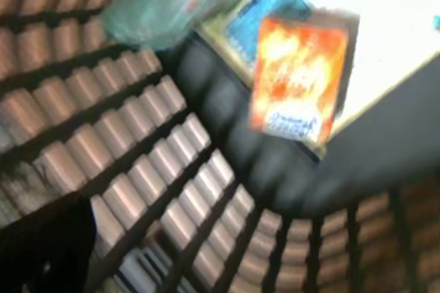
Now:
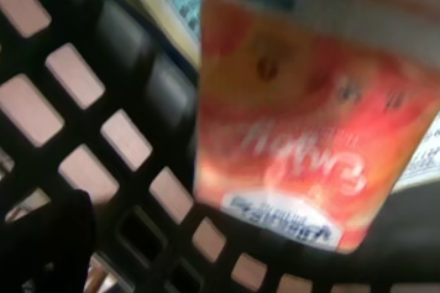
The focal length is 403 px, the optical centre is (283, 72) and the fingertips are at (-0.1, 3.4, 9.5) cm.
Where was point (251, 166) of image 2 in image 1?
[279, 90]
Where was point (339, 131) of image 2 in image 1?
[311, 64]
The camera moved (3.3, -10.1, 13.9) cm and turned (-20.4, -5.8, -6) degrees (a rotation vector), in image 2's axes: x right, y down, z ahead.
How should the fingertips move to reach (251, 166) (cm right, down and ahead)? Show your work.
In image 1: (279, 90)
Lens distortion: small
Corrected for the turn = (279, 90) rotated by (20.4, 5.8, 6) degrees = (327, -56)
Parallax in y = -56 − 166 = -222 px
Pixels from centre = -56 − 72 = -128 px
Depth = (focal length × move down − pixels from centre × move ahead) / parallax = (403 × (-10.1) − (-128) × 13.9) / (-222) = (-4070.3 − (-1779.2)) / (-222) = -2291.1 / (-222) = 10.3 cm
Right of the camera = (x − centre x) × depth / focal length = (251 − 283) × 10.3 / 403 = -0.8 cm
Down from the camera = (y − centre y) × depth / focal length = (166 − 72) × 10.3 / 403 = 2.4 cm
From the fingertips = (right, down, depth) − fingertips = (-0.8, 2.4, 10.3) − (-0.1, 3.4, 9.5) = (-0.7, -1.0, 0.8) cm
Between the fingers? maybe
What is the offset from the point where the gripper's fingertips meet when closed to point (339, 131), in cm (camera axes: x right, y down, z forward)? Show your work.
In image 1: (311, 64)
Lens distortion: small
Corrected for the turn = (311, 64) rotated by (20.4, 5.8, 6) degrees = (365, -82)
Parallax in y = -82 − 131 = -213 px
Pixels from centre = -82 − 72 = -154 px
Depth = (focal length × move down − pixels from centre × move ahead) / parallax = (403 × (-10.1) − (-154) × 13.9) / (-213) = (-4070.3 − (-2140.6)) / (-213) = -1929.7 / (-213) = 9.1 cm
Right of the camera = (x − centre x) × depth / focal length = (339 − 283) × 9.1 / 403 = 1.3 cm
Down from the camera = (y − centre y) × depth / focal length = (131 − 72) × 9.1 / 403 = 1.3 cm
From the fingertips = (right, down, depth) − fingertips = (1.3, 1.3, 9.1) − (-0.1, 3.4, 9.5) = (1.4, -2.1, -0.4) cm
Between the fingers? no
